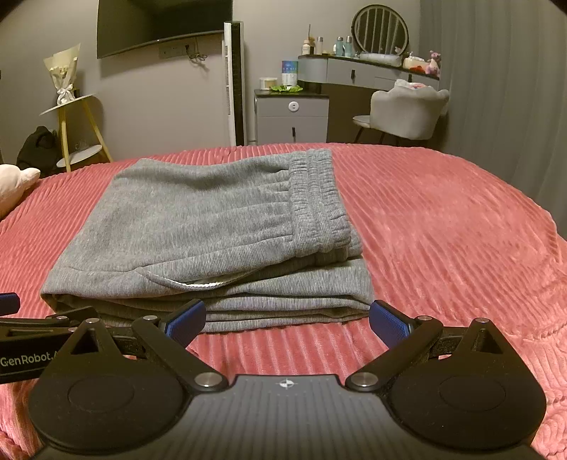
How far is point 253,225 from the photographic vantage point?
9.54 inches

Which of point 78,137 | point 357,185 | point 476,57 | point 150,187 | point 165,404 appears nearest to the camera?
point 165,404

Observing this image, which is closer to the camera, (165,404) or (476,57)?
(165,404)

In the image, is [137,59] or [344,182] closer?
[344,182]

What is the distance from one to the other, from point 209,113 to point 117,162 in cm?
138.2

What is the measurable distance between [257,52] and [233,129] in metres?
0.575

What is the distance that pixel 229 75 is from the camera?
133.4 cm

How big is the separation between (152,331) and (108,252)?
8.21 inches

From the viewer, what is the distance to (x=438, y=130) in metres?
1.391

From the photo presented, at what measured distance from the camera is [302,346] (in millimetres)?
206

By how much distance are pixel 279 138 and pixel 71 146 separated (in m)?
1.756

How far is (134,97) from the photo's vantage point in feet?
4.988

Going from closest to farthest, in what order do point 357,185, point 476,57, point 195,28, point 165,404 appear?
point 165,404 → point 357,185 → point 476,57 → point 195,28

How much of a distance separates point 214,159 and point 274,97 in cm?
102.3

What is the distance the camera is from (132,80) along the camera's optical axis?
4.735 feet

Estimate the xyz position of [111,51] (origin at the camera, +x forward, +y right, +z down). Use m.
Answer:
(1.203, -1.266, -1.355)

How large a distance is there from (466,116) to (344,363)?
1.622 meters

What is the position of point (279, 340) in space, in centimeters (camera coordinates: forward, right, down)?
(21.1, -0.8, 8.3)

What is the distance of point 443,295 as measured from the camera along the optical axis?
0.806ft

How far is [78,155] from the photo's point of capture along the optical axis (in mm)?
1448

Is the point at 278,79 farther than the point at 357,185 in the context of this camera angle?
Yes

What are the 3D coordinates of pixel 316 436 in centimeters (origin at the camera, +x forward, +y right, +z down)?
(4.0, 0.5, 3.7)

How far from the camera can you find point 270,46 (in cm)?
141.6
